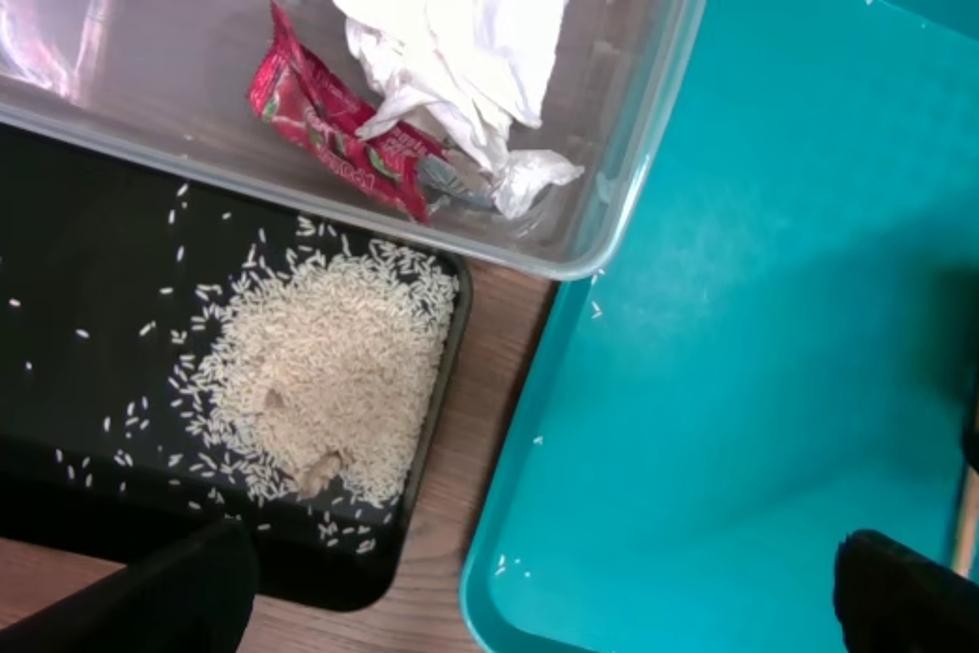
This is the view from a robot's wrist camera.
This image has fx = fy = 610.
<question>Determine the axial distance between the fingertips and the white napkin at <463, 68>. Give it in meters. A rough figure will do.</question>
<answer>0.21 m</answer>
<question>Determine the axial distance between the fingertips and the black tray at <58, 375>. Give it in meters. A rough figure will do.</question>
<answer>0.19 m</answer>
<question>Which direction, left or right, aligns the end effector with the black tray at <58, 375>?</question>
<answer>Left</answer>
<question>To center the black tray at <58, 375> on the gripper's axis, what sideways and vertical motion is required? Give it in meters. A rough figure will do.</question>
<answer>Left: 0.25 m, down: 0.08 m</answer>
